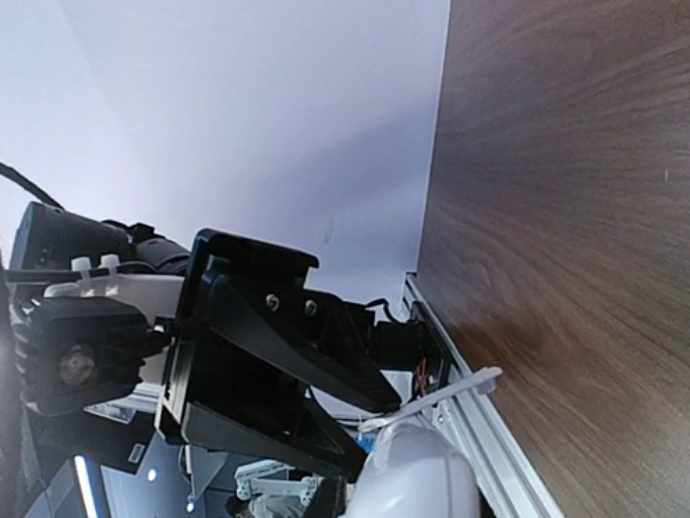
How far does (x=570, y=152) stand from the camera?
0.268 metres

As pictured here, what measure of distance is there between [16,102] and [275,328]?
2.826ft

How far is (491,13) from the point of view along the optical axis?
43.9 centimetres

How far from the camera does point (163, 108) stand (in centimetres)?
71.5

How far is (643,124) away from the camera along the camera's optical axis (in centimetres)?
19.3

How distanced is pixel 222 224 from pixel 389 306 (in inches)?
12.12

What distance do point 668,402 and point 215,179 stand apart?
0.701m

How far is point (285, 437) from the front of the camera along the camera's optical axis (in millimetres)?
168

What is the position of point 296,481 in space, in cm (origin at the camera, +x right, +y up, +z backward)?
(-16.0, -68.2, -135.2)

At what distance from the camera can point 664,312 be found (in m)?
0.172

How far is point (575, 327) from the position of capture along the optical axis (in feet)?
0.816

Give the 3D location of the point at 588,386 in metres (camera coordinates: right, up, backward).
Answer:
(0.131, -0.070, -0.226)

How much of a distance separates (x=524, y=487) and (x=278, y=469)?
1217 millimetres

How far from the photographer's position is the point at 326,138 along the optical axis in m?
0.724

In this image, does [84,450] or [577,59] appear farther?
[84,450]

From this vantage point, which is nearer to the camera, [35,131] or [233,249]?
[233,249]

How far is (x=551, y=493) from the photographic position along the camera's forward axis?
24.5 centimetres

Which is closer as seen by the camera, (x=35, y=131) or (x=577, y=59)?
(x=577, y=59)

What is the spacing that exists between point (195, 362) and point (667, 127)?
230 mm

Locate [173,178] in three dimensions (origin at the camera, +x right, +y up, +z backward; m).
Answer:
(-0.284, 0.131, -0.740)

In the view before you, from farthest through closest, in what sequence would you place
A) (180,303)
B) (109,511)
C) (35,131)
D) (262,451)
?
(109,511)
(35,131)
(180,303)
(262,451)

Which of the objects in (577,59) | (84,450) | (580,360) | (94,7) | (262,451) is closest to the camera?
(262,451)

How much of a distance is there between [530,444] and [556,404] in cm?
4.4
